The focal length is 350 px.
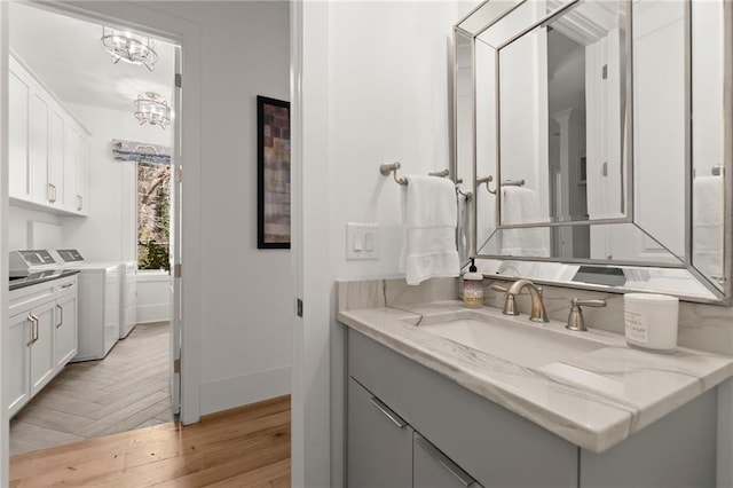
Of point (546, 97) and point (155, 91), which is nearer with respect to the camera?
point (546, 97)

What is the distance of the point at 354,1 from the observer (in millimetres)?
1242

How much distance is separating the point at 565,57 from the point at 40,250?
4400mm

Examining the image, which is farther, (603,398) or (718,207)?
(718,207)

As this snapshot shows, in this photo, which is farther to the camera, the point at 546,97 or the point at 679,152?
the point at 546,97

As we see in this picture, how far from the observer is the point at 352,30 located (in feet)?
4.06

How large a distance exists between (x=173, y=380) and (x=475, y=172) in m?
2.16

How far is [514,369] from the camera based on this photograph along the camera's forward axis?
2.15ft

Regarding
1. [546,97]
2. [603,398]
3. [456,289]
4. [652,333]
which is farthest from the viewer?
[456,289]

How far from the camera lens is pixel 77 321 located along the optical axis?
3.16 metres

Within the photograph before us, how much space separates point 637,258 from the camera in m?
0.90

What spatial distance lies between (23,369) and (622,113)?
332cm

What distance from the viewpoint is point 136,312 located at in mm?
4535

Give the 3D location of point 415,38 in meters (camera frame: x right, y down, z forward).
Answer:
(0.19, -0.80, 1.36)

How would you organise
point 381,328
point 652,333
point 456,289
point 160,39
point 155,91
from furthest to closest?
point 155,91, point 160,39, point 456,289, point 381,328, point 652,333

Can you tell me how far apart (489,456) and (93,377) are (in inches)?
133

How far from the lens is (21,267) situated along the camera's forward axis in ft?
8.55

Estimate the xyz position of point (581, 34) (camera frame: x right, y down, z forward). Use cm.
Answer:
(64, -63, 105)

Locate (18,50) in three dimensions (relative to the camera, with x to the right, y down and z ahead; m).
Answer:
(-3.09, -1.71, 3.11)

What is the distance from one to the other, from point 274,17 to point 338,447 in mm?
2587

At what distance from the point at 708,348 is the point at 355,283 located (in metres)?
0.90

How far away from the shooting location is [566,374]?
2.07ft

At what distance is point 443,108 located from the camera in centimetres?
144
